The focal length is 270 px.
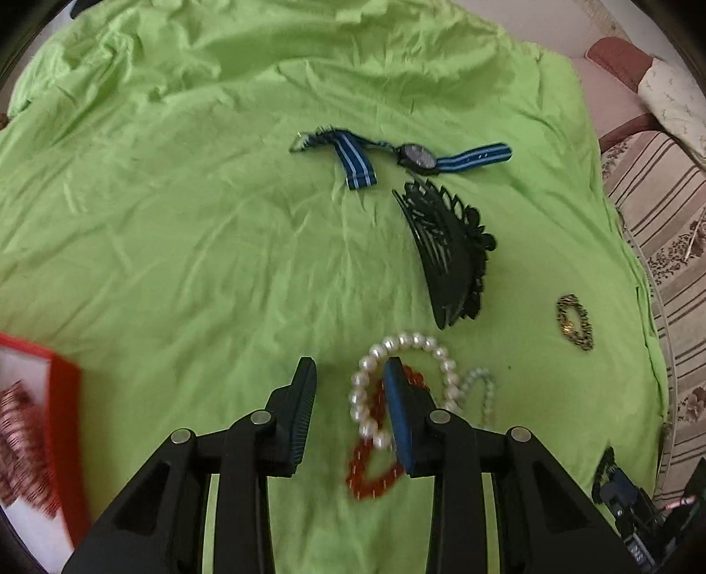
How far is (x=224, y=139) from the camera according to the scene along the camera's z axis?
173mm

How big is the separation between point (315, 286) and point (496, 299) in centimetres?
13.5

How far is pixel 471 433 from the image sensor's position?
2.67 inches

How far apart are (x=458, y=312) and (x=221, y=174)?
0.581 ft

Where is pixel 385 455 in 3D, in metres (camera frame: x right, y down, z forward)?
(0.017, 0.081, 0.119)

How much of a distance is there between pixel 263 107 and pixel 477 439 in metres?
0.28

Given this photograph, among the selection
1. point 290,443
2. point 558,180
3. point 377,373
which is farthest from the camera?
point 558,180

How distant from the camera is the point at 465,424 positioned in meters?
0.07

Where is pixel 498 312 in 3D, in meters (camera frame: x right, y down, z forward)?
(0.109, 0.013, 0.180)

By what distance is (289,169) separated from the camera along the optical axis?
0.582 ft

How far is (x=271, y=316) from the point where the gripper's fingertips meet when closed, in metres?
0.05

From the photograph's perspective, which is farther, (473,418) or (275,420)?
(473,418)

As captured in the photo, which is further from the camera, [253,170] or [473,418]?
[253,170]

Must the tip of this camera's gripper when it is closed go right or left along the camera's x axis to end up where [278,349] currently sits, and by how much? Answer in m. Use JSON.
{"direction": "left", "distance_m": 0.035}

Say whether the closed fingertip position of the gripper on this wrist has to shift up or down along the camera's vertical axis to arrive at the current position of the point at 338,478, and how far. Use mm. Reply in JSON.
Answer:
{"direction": "down", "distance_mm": 52}

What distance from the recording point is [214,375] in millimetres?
112

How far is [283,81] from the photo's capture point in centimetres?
20.3

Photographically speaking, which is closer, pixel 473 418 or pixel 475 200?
pixel 473 418

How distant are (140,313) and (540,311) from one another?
0.926 ft

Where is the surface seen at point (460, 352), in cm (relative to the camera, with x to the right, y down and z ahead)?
(6.8, 3.6, 15.8)

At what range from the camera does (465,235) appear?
161 millimetres

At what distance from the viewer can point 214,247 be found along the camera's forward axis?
0.14 meters

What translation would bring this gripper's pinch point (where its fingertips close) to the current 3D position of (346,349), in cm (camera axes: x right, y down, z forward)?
(-0.2, -0.7, 0.7)

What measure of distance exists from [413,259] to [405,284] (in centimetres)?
2.1

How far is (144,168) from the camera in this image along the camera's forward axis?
0.14 m

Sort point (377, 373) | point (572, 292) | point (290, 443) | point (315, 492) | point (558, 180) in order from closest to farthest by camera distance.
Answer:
point (290, 443)
point (315, 492)
point (377, 373)
point (572, 292)
point (558, 180)

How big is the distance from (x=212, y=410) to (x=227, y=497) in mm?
75
